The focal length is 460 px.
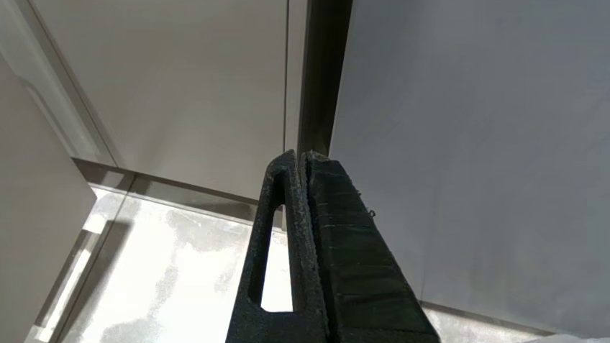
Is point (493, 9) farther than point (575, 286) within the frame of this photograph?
No

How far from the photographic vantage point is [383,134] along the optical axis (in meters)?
0.465

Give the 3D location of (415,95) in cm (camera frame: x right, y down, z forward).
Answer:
(9.4, -6.5, 40.9)

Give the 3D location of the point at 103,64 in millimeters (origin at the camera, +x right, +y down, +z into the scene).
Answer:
(-271, -144, 604)

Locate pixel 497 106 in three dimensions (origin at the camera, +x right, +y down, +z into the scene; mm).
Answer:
(156, -53, 393)

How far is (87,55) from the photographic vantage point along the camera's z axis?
593 mm

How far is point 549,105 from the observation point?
0.378m

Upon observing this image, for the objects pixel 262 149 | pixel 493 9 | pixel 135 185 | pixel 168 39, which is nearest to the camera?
pixel 493 9

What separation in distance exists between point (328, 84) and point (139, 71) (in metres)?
0.249

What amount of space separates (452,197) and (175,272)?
0.537m

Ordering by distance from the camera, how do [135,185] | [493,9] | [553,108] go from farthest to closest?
[135,185] > [553,108] > [493,9]

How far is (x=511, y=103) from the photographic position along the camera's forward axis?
0.387 meters

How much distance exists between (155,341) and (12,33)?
530 millimetres

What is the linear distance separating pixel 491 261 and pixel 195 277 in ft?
1.641

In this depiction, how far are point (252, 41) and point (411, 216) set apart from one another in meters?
0.285

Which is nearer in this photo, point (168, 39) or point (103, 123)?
point (168, 39)

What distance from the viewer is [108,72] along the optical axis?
61.7cm

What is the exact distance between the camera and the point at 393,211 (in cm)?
58.6

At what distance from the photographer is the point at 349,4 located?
35.2 cm

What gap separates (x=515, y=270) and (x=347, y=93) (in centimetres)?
37.2

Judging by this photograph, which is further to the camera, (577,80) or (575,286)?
(575,286)

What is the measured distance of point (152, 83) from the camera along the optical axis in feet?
2.026

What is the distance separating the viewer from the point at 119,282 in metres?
0.829
